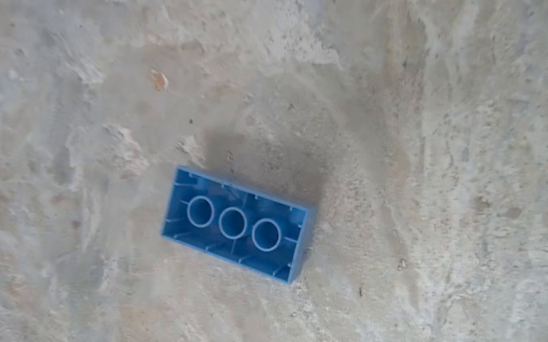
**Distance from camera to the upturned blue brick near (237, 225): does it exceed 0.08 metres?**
Yes

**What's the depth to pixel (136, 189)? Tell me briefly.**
Pixel (136, 189) appears at a camera distance of 0.222 metres.

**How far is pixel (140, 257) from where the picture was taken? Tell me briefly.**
Relative to the camera, pixel (140, 257) sits at a depth of 0.220 metres.

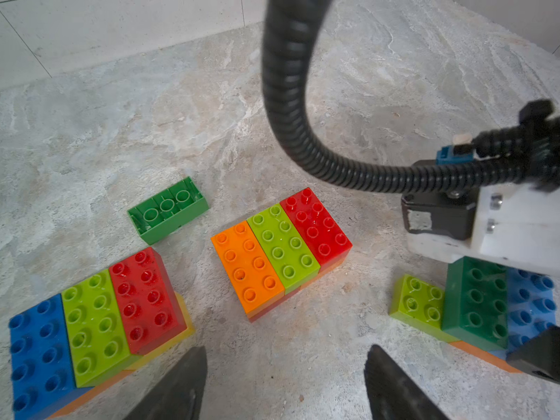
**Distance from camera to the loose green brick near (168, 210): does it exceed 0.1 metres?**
Yes

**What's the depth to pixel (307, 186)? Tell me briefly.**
Pixel (307, 186) appears at a camera distance of 0.256 metres.

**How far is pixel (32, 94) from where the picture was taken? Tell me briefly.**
Relative to the camera, pixel (32, 94) sits at a depth of 0.335 metres.

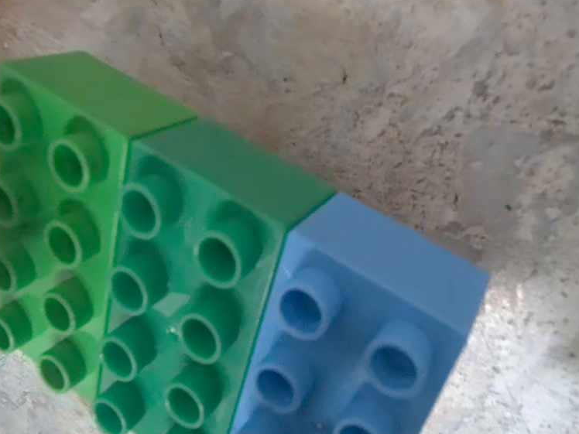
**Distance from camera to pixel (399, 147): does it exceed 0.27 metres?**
No

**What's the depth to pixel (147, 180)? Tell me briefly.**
Pixel (147, 180) appears at a camera distance of 0.104 metres.

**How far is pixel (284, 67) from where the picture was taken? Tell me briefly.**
Relative to the camera, pixel (284, 67) sits at a depth of 0.118 metres.

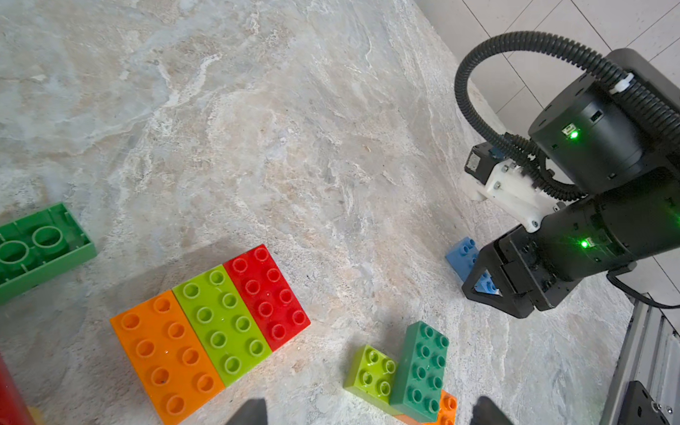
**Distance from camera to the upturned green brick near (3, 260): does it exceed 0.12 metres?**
Yes

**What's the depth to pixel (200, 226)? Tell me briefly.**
Pixel (200, 226) appears at a camera distance of 0.267 metres.

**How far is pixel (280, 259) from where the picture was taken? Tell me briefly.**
Relative to the camera, pixel (280, 259) sits at a depth of 0.281 metres.

